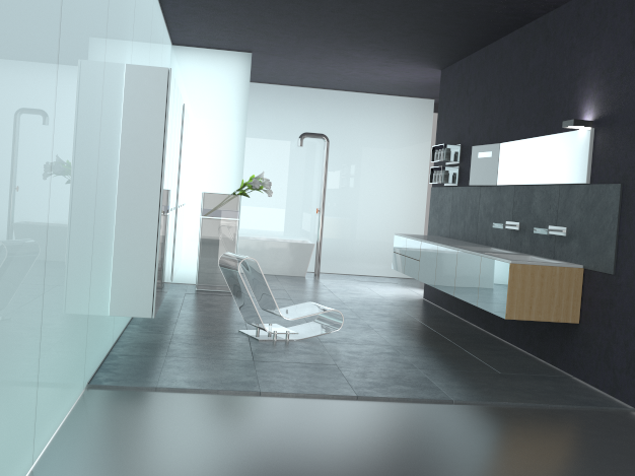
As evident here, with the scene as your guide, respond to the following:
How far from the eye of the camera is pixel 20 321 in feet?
14.0

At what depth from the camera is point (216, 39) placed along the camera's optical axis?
1348 centimetres

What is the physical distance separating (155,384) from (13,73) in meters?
3.72

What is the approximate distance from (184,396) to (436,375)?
255 centimetres

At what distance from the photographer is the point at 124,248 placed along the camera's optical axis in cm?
798

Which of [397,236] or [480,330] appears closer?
[480,330]

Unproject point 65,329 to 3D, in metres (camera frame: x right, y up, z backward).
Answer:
(-1.56, -0.57, -5.63)

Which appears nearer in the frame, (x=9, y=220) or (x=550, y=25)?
(x=9, y=220)

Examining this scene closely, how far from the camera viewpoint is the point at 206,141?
14.4m

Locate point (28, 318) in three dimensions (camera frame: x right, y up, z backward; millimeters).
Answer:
(-1415, -393, -4464)

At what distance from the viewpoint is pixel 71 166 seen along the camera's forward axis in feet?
17.8

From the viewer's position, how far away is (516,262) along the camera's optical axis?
842cm

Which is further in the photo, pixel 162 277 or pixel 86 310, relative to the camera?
pixel 162 277

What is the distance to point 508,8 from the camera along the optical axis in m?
9.91

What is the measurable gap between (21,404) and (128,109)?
399 centimetres

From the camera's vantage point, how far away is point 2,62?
358cm

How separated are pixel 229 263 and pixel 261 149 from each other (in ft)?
29.7

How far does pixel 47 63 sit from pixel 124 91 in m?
3.49

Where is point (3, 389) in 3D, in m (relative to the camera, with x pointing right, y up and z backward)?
(-1.38, -0.67, -4.01)

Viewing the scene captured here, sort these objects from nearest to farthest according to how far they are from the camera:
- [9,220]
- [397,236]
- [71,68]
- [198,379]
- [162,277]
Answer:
[9,220]
[71,68]
[198,379]
[162,277]
[397,236]

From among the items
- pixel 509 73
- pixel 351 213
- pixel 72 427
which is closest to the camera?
pixel 72 427

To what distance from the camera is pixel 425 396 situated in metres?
7.25

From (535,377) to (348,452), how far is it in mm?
3462
